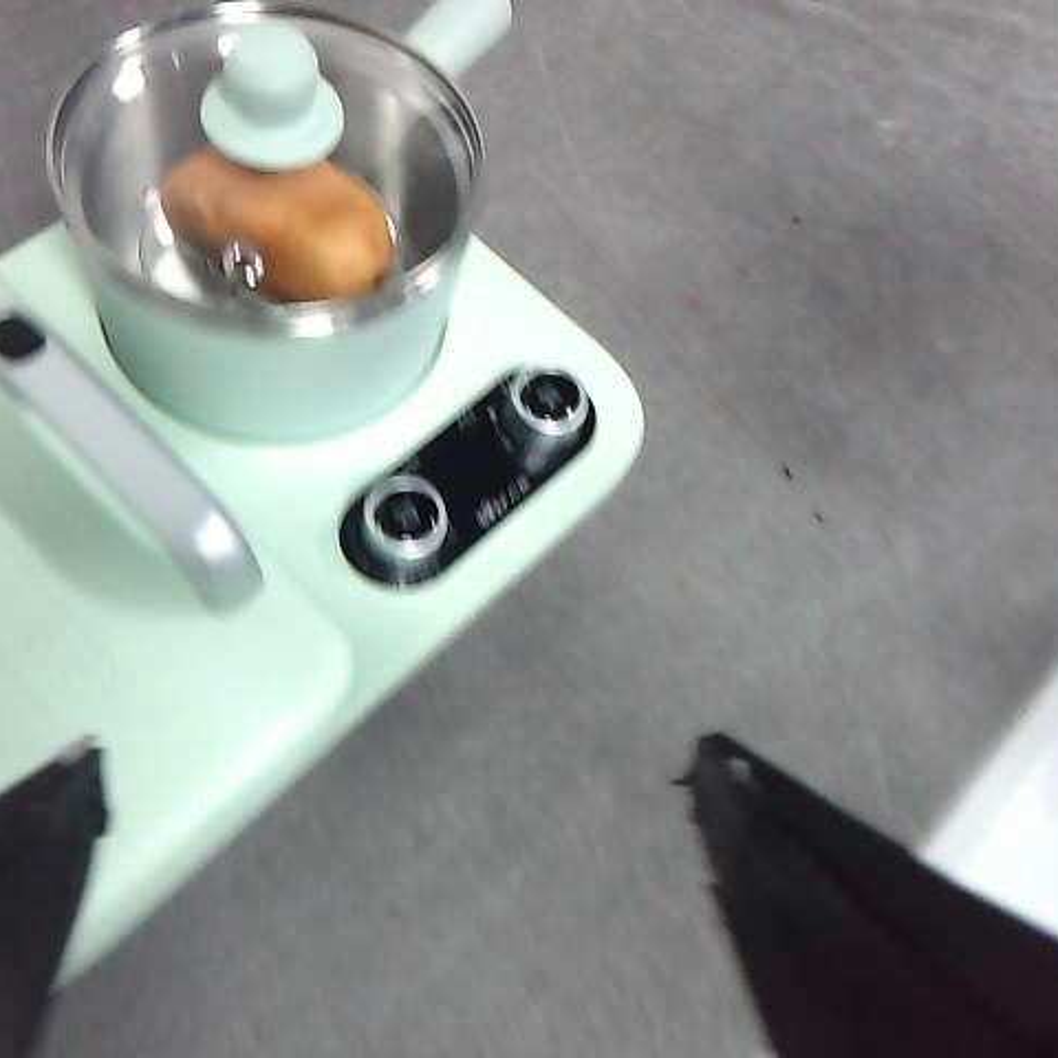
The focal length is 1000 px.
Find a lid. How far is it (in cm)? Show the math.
Pixel: (265, 137)
Endpoints: (50, 123), (473, 203)
Span in pixels = √((473 - 50)² + (203 - 123)²) = 430 px
Real span ≈ 15.7 cm
Depth = focal length · real span / span in pixels = 1000 · 15.7 / 430 = 36.5 cm
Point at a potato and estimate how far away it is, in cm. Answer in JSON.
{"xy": [278, 225], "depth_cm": 37.5}
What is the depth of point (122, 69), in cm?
37.7
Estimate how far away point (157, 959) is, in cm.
39.2
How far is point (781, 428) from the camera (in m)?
0.513
